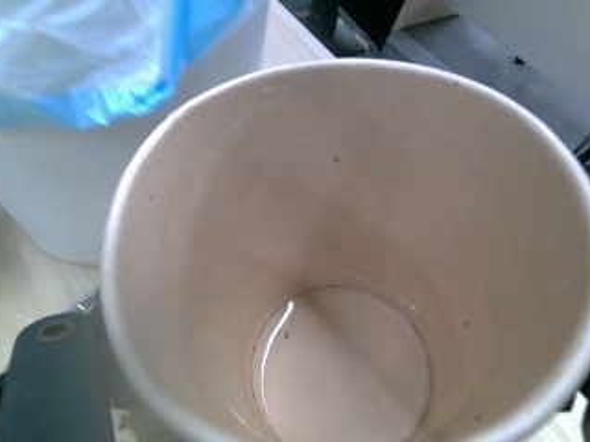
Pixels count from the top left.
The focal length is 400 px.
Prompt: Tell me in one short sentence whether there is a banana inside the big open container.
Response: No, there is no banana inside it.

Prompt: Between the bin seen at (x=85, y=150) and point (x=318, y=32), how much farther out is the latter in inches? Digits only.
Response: 59.6

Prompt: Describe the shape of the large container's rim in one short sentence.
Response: The rim is round.

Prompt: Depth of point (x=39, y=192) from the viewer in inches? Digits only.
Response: 9.2

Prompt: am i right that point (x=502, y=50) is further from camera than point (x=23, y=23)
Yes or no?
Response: Yes

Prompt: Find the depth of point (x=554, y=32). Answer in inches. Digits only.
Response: 53.0

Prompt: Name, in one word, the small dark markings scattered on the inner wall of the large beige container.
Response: Specks

